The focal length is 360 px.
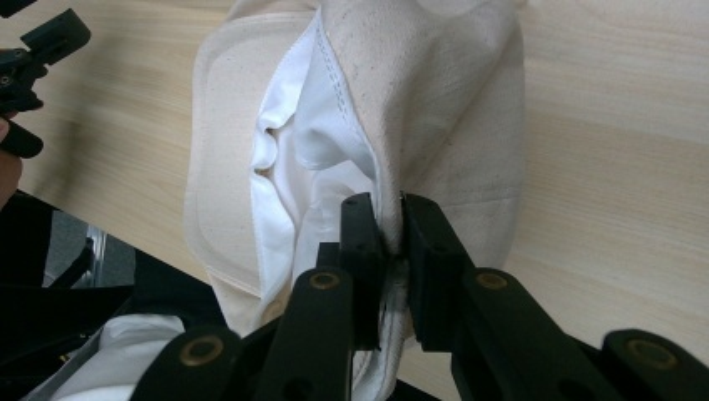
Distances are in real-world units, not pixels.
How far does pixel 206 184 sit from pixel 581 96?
264 mm

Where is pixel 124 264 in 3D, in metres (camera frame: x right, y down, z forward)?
(-0.800, 0.226, 1.260)

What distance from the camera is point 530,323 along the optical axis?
0.198 ft

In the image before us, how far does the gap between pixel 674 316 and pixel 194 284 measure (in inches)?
15.66

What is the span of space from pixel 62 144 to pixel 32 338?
234 millimetres

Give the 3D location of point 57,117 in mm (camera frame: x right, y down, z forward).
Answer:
(-303, -84, 368)

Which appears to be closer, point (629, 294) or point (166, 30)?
point (629, 294)

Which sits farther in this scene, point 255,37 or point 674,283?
point 255,37

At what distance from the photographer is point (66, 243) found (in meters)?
1.361

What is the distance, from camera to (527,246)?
210 mm

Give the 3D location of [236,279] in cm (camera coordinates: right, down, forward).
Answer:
(-9.1, 6.2, 28.3)

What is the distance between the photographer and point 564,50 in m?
0.195

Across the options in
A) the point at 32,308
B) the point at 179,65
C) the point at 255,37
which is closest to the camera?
the point at 255,37

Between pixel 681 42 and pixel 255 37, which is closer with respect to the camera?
pixel 681 42

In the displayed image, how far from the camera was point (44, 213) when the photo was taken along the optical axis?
1.315m

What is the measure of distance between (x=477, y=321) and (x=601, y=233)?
17.2 cm

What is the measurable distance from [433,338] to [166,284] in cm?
41.1

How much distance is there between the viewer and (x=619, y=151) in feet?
0.620

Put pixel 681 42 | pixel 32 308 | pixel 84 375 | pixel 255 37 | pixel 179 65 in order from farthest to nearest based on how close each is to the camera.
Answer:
pixel 32 308, pixel 84 375, pixel 179 65, pixel 255 37, pixel 681 42

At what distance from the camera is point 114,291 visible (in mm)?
522

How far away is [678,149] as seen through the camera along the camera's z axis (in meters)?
0.180

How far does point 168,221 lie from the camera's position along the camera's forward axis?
1.051 feet

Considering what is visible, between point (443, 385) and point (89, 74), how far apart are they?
408 millimetres
